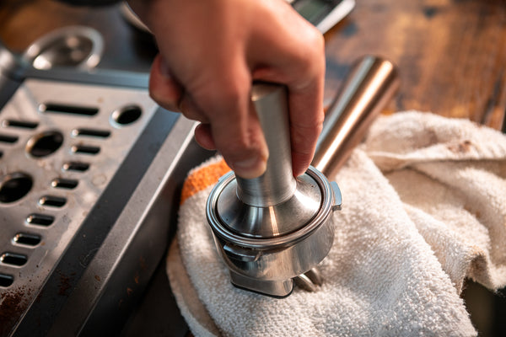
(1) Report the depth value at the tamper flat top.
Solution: About 13.8 in
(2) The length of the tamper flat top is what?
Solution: About 2.1 in
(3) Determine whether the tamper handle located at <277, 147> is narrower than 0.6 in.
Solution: No
